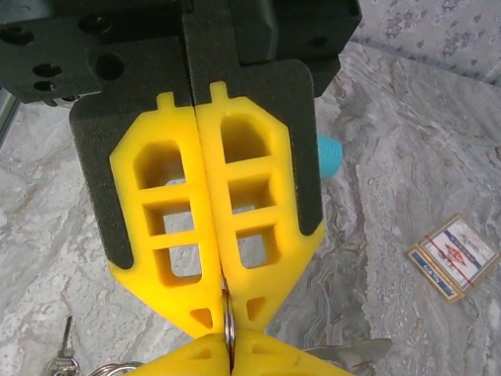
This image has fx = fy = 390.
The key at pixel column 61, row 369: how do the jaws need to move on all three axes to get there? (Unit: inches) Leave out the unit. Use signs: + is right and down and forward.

[-3.9, 4.4, 3.7]

